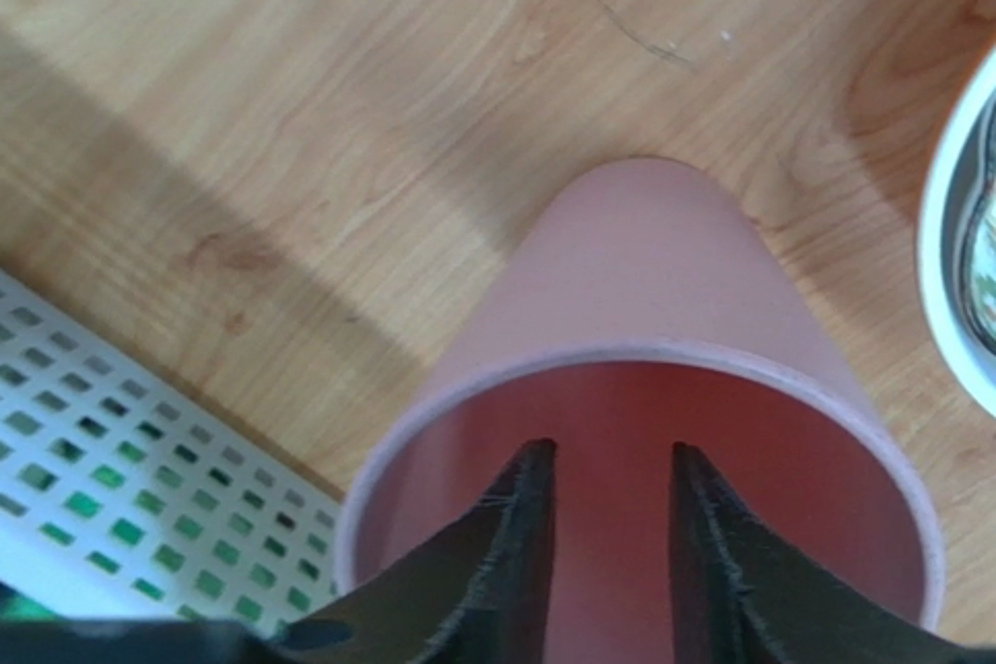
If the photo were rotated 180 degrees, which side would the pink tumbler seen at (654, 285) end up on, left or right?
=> Left.
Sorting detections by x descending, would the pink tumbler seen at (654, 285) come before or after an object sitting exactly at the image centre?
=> Before.
